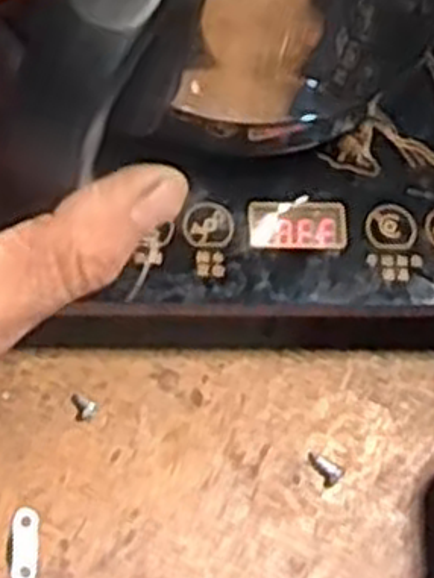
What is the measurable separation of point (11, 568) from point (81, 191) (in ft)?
0.505

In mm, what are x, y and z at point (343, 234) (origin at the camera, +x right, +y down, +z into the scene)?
(41, -18, 357)

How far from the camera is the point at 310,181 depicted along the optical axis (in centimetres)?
36.1

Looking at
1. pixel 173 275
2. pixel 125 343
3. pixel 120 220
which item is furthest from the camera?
pixel 125 343

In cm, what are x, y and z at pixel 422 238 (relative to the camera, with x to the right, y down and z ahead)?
(6.7, -1.7, 35.9)

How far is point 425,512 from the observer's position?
38.2cm

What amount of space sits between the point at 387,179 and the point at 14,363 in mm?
142

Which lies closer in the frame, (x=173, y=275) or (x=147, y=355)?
(x=173, y=275)

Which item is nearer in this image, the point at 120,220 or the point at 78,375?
the point at 120,220

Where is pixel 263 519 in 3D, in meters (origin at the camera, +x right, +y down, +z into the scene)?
(0.015, 0.077, 0.371)

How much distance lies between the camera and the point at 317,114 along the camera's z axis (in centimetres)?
35.3

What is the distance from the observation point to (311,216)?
35.8 cm

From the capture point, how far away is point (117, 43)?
0.235m

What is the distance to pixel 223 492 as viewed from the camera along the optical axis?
0.372 m

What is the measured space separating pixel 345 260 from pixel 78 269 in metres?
0.122

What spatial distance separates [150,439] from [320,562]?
0.069 meters

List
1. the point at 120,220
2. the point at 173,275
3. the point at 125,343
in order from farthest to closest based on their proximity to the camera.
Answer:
the point at 125,343
the point at 173,275
the point at 120,220

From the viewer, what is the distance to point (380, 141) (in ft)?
1.204

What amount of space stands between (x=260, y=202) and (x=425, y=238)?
55 millimetres

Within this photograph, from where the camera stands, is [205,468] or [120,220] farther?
[205,468]

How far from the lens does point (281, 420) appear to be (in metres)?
0.381

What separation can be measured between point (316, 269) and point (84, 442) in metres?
0.098

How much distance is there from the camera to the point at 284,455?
37.8 centimetres
